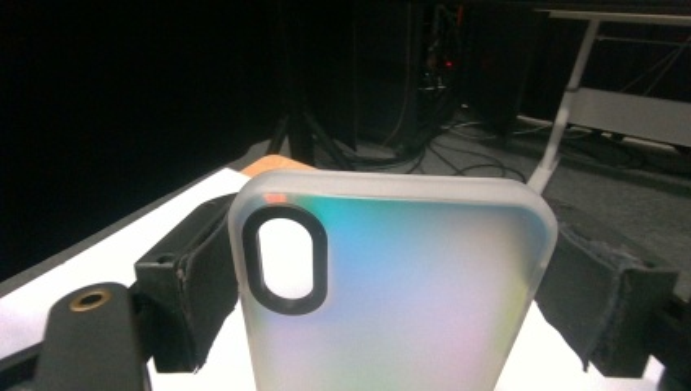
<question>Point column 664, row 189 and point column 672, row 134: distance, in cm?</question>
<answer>30.5cm</answer>
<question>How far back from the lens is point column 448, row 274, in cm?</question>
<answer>7.5cm</answer>
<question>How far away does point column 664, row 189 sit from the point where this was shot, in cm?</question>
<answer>146.9cm</answer>
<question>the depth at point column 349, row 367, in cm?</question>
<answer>8.8cm</answer>
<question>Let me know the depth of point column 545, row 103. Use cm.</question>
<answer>178.7cm</answer>
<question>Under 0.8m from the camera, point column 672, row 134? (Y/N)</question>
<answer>N</answer>
